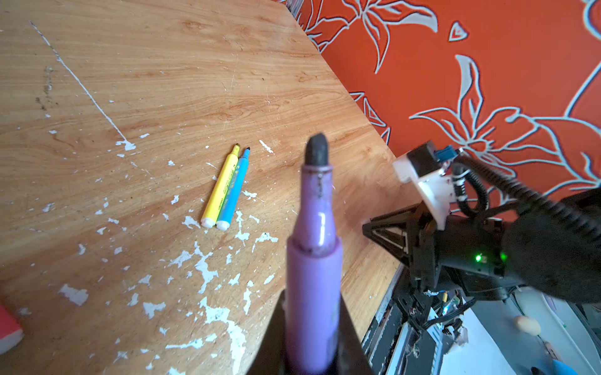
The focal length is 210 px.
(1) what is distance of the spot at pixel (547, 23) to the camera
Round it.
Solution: Approximately 16 in.
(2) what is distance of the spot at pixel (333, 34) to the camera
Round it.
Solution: Approximately 27 in.
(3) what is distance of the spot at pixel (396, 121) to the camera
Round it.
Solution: Approximately 25 in.
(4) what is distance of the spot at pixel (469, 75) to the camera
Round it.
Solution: Approximately 20 in.
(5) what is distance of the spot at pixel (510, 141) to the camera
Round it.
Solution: Approximately 20 in.
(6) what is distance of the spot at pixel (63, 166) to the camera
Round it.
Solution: Approximately 8 in.
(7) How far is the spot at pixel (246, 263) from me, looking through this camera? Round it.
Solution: Close to 10 in.
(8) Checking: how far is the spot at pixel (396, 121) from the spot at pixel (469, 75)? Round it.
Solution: About 8 in apart.
